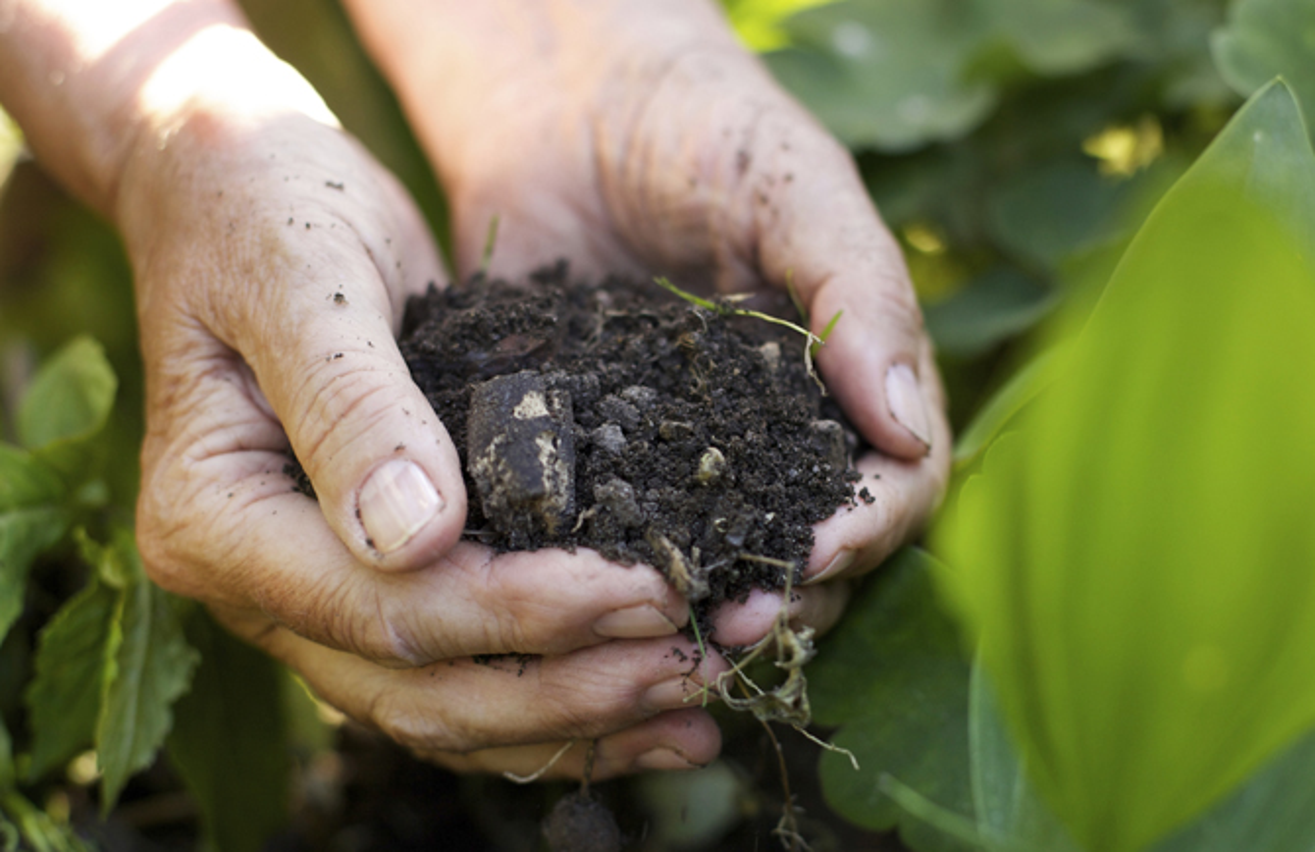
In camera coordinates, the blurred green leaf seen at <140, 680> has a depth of 0.227 m.
